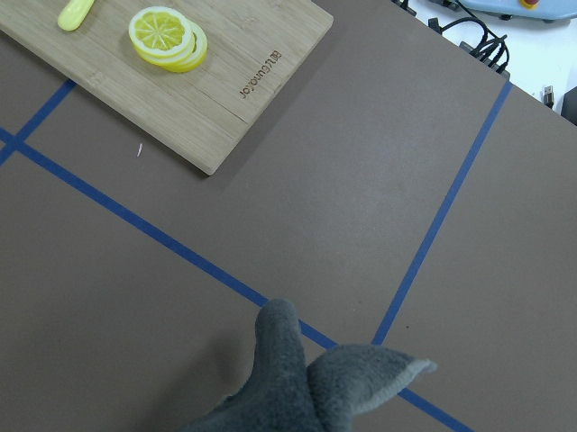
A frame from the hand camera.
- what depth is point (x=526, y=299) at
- 45.0 centimeters
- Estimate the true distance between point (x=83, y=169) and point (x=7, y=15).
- 17.2 centimeters
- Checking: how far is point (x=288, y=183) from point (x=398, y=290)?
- 15.7 centimeters
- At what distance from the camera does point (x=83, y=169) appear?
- 39.3 centimeters
